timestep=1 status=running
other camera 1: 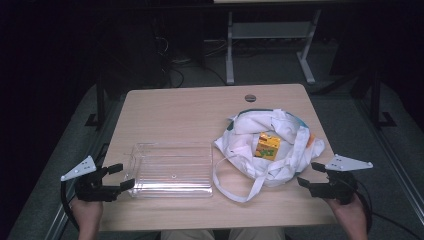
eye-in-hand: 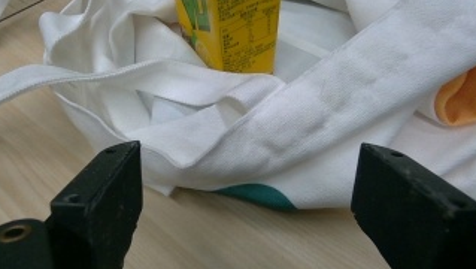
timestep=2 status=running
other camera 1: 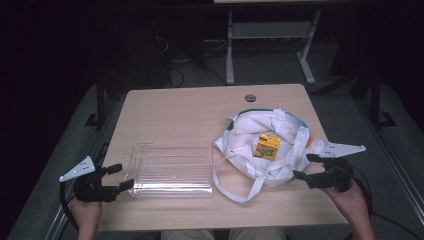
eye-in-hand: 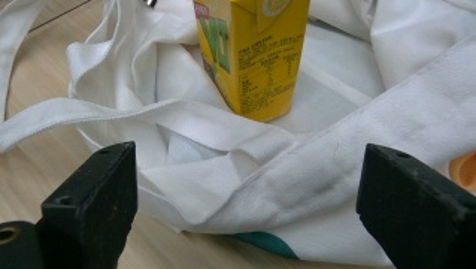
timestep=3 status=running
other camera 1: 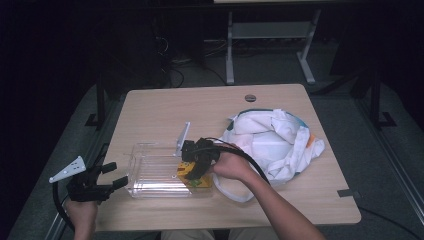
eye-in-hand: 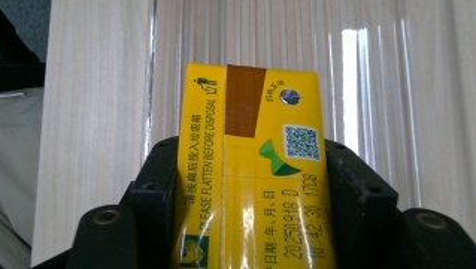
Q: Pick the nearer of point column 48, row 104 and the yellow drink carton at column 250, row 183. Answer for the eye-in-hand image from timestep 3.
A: The yellow drink carton at column 250, row 183
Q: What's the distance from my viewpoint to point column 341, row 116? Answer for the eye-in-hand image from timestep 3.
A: 21.3 cm
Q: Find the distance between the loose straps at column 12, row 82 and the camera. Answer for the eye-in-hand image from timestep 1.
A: 15.6 cm
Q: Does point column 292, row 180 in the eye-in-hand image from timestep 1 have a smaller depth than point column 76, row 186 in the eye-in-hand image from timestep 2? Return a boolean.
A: False
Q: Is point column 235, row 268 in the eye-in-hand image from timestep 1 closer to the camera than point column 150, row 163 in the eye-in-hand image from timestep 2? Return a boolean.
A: True
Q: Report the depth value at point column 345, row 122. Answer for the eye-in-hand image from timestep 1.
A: 15.3 cm
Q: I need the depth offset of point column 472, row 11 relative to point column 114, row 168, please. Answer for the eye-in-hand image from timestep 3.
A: 3.1 cm
